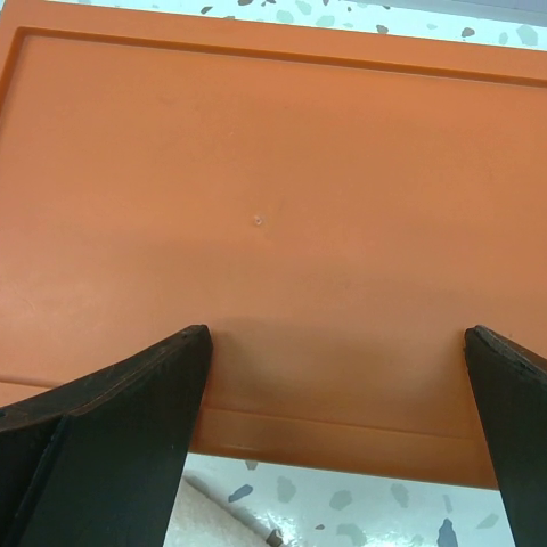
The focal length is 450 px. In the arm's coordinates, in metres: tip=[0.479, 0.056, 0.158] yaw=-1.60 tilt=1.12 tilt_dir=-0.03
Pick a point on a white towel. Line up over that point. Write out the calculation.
White towel: at (201, 523)
Spot straight below the gripper: (334, 335)
Gap right in the picture ≈ -0.076 m
Gap up in the picture ≈ -0.092 m
Picture right, in the arm's axes = (cos(yaw), sin(yaw)) = (cos(-1.60), sin(-1.60)) = (-0.029, -1.000)
Picture up, in the arm's axes = (-sin(yaw), cos(yaw)) = (1.000, -0.029)
Move = gap right · picture right + gap up · picture up = -0.076 · (-0.029, -1.000) + (-0.092) · (1.000, -0.029) = (-0.090, 0.079) m
Goal = tip + move = (0.479, 0.056) + (-0.090, 0.079) = (0.389, 0.135) m
Length of the move = √((-0.090)² + 0.079²) = 0.120 m
Lined up before moving (within 0.02 m)? 0.120 ≥ 0.02, so no
